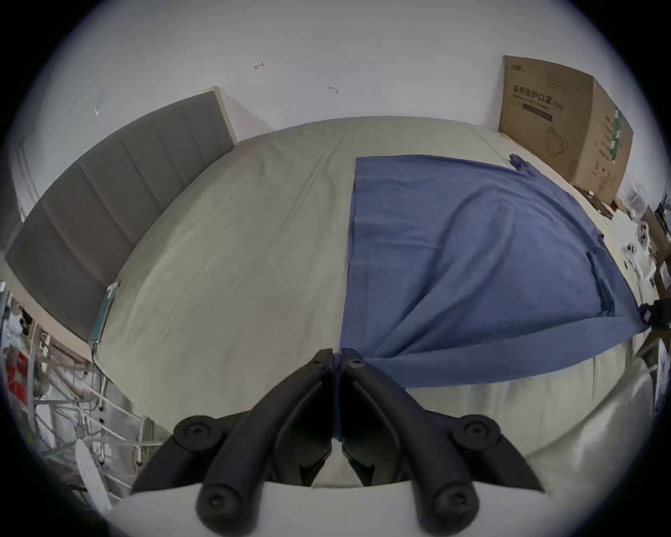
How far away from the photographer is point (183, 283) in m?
0.254

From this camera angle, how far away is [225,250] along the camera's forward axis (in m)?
0.281

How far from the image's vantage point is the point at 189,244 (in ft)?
1.036

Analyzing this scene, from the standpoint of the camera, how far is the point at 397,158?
385mm

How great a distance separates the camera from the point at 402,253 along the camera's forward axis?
0.221 metres

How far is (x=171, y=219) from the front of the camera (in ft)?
1.385

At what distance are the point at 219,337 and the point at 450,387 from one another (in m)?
0.237

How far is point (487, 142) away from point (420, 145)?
1.168ft

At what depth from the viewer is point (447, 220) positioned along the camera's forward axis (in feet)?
0.800

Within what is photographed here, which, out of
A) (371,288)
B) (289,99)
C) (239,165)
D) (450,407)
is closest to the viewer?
(450,407)

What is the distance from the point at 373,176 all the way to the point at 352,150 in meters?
0.175

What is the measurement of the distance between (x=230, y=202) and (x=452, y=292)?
439 millimetres

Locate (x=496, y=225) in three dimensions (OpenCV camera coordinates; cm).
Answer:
(23.8, -6.5, 22.8)

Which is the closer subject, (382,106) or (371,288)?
(371,288)

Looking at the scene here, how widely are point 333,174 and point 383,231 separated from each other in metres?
0.205

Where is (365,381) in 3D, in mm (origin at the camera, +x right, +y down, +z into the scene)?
(12, 46, 73)

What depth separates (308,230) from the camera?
0.901 feet

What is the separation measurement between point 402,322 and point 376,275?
5.9 cm

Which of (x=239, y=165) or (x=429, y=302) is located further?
(x=239, y=165)

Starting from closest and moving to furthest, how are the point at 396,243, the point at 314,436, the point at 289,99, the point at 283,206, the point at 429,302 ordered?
1. the point at 314,436
2. the point at 429,302
3. the point at 396,243
4. the point at 283,206
5. the point at 289,99

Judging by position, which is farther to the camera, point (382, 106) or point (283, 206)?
point (382, 106)

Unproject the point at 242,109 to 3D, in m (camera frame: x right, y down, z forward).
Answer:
(-0.497, -0.853, 0.760)

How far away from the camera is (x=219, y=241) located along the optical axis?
300 mm
